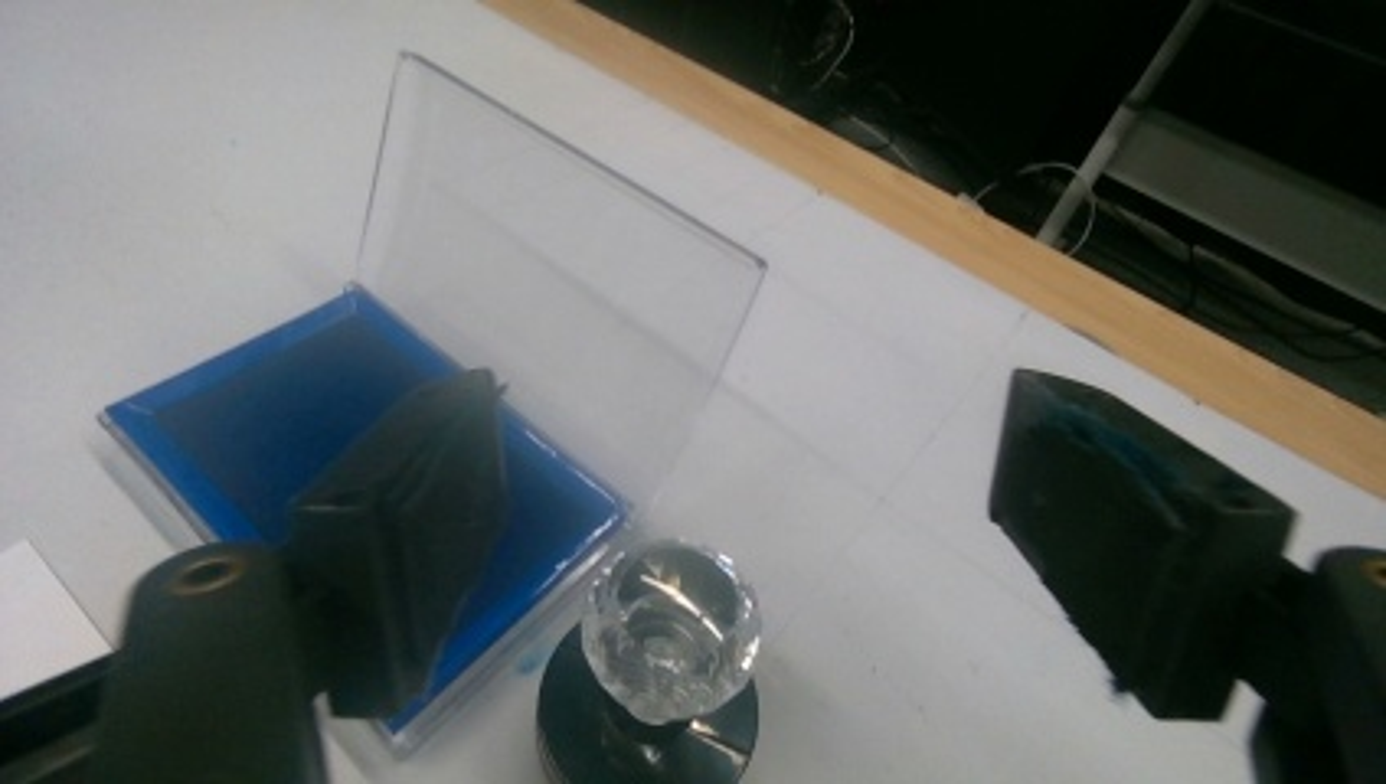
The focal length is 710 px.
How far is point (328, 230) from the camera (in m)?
0.29
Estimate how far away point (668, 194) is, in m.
0.35
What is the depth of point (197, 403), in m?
0.21
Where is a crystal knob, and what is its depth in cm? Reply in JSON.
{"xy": [671, 622], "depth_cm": 12.9}
